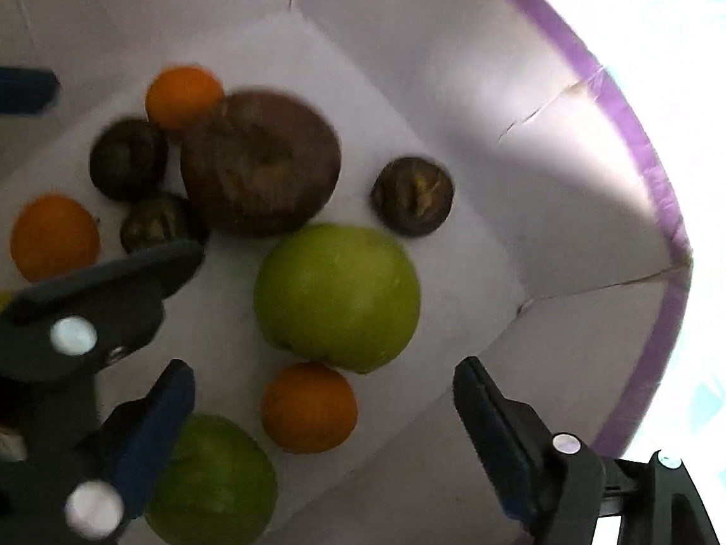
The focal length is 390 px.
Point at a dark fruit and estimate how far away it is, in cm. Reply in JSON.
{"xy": [262, 163], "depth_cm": 13.6}
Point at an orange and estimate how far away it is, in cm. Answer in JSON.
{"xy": [308, 407], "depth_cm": 14.3}
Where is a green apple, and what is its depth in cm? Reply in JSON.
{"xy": [336, 296], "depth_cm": 13.0}
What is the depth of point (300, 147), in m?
0.139
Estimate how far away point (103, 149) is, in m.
0.151
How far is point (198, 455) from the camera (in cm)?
11.8
